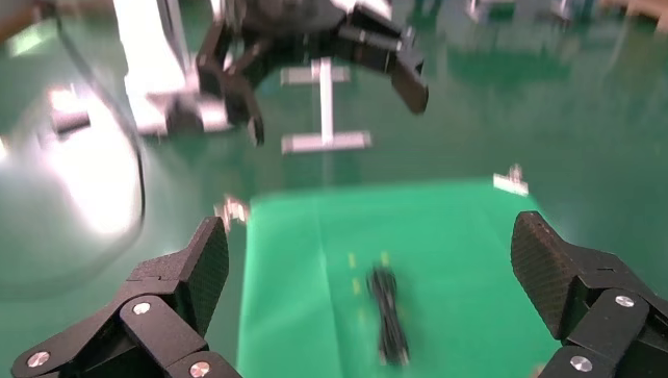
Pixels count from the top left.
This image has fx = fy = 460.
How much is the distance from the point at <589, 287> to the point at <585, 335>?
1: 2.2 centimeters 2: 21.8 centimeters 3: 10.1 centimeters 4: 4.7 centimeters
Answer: 1
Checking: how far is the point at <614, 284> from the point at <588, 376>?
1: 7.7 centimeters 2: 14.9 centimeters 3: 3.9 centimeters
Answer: 3
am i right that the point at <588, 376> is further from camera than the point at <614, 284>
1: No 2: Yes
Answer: 1
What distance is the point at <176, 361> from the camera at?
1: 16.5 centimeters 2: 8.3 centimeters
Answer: 2
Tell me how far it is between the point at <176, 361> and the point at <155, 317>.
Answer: 1.7 centimeters.
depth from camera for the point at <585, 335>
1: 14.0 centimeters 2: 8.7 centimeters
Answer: 2
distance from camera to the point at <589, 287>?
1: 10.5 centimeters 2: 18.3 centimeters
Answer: 1
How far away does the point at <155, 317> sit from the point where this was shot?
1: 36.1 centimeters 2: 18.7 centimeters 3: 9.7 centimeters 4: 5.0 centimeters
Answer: 3
